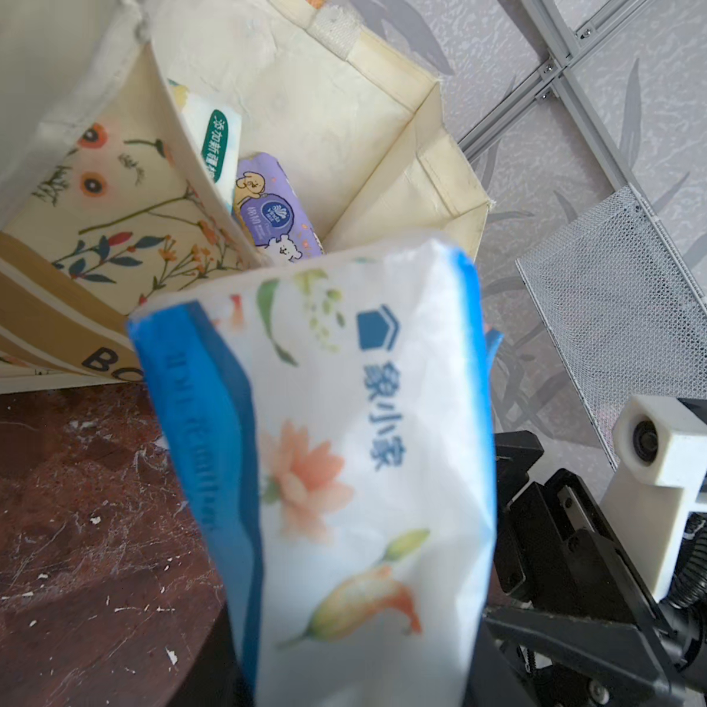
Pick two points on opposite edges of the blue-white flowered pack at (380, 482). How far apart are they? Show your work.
True size ≈ 4.7 cm
Edge pixels: (198, 522), (493, 458)
Size in the image = √((493 - 198)² + (522 - 458)²) = 302 px
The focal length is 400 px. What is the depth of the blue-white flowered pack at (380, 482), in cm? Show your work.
Depth = focal length · true size / size in the image = 400 · 4.7 / 302 = 6.2 cm
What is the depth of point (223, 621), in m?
0.07
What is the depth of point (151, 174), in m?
0.17
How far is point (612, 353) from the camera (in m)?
0.65
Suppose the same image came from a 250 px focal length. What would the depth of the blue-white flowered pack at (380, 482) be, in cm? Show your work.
Depth = focal length · true size / size in the image = 250 · 4.7 / 302 = 3.9 cm
